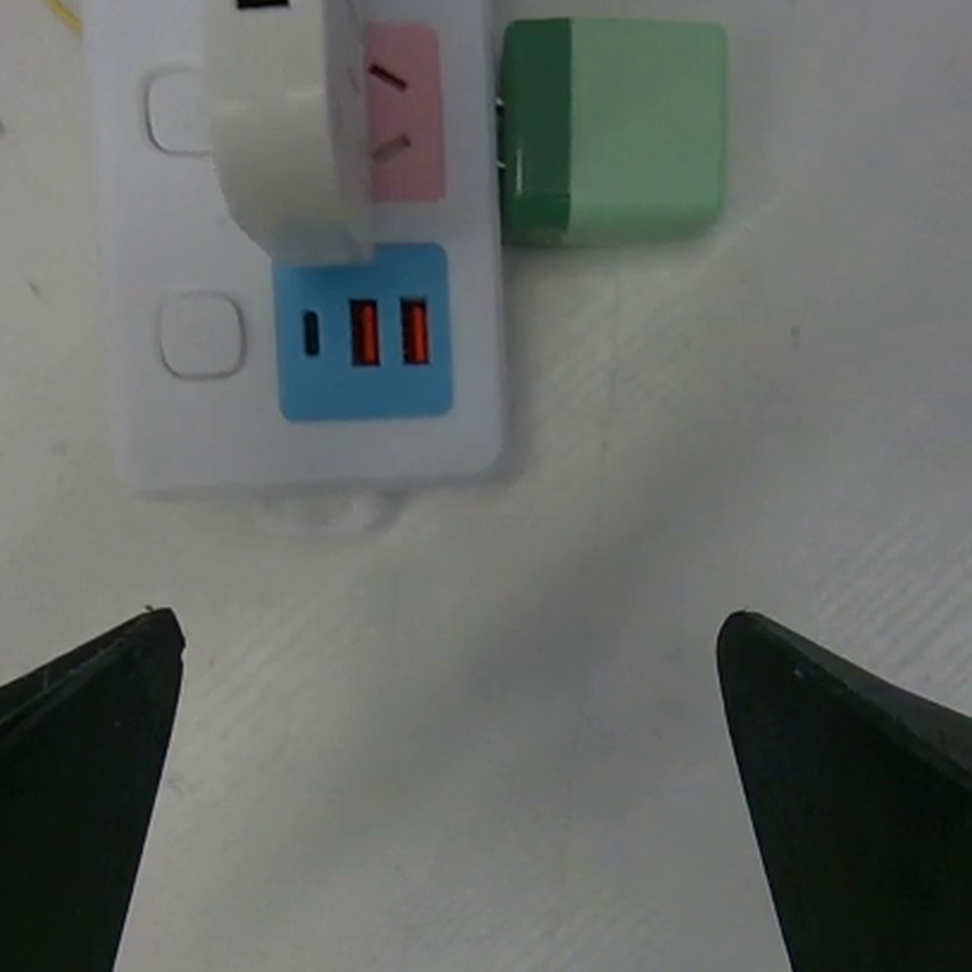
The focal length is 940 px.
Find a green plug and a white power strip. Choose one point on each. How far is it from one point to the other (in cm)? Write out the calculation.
Green plug: at (611, 132), depth ≈ 18.3 cm
White power strip: at (306, 394), depth ≈ 17.9 cm
Offset in the image plane ≈ 7.9 cm
Depth offset = 18.3 - 17.9 = 0.4 cm
Distance = sqrt(offset in the image plane^2 + depth offset^2) = sqrt(7.9^2 + 0.4^2) = 7.9 cm
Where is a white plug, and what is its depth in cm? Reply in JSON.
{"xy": [291, 120], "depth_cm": 12.3}
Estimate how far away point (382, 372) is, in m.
0.181
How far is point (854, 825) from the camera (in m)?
0.101
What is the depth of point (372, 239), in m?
0.168
